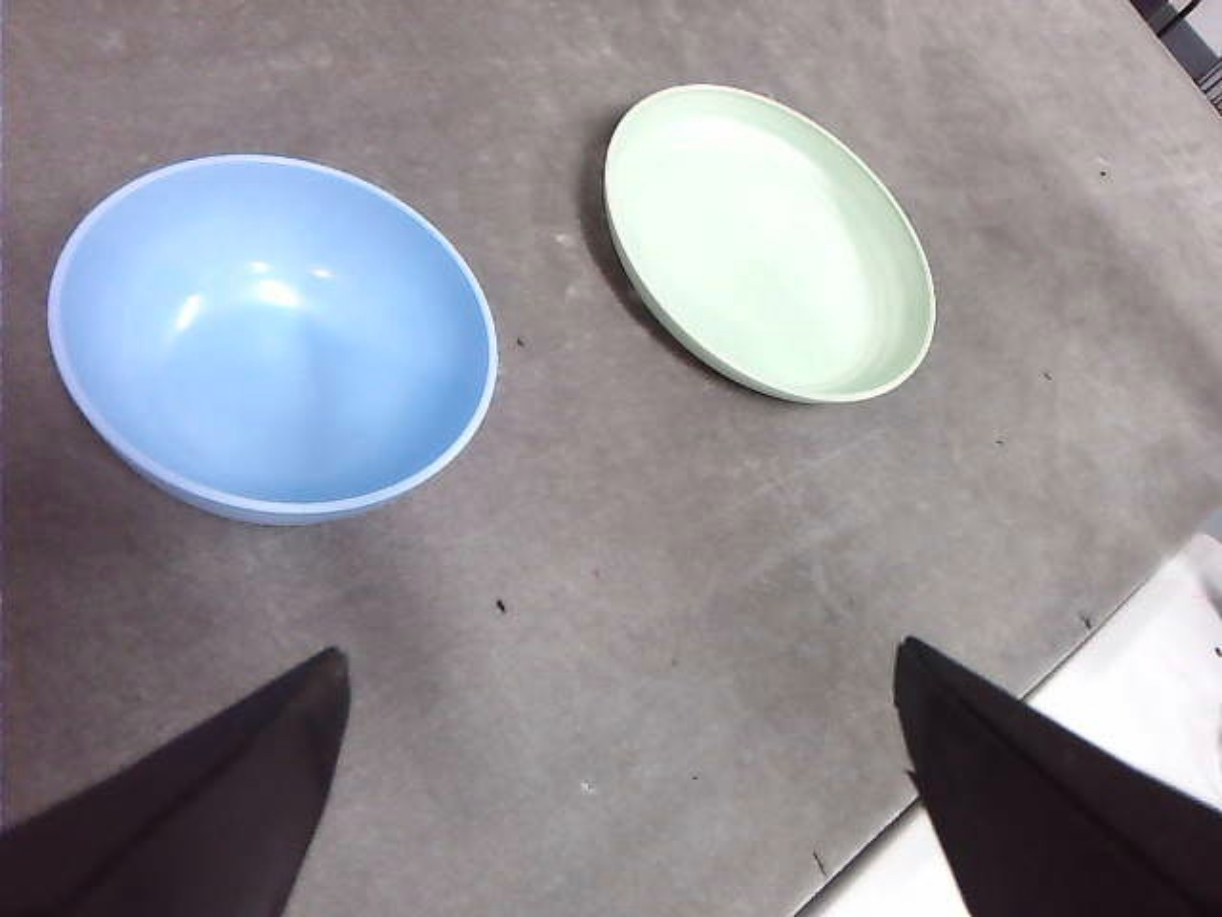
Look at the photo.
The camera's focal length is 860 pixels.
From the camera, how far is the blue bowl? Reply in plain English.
The blue bowl sits about 32.8 cm away.

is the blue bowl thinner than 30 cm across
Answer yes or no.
Yes

